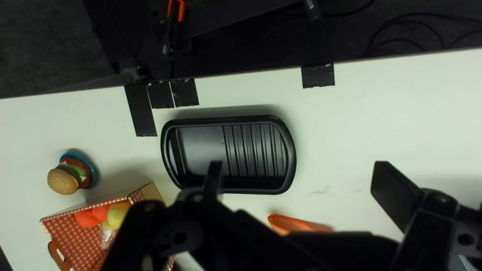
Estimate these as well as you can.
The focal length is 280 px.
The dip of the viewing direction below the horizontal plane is 64°.
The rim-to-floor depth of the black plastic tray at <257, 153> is 27 millimetres.
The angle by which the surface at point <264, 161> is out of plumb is 87°.
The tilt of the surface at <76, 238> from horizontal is 74°.
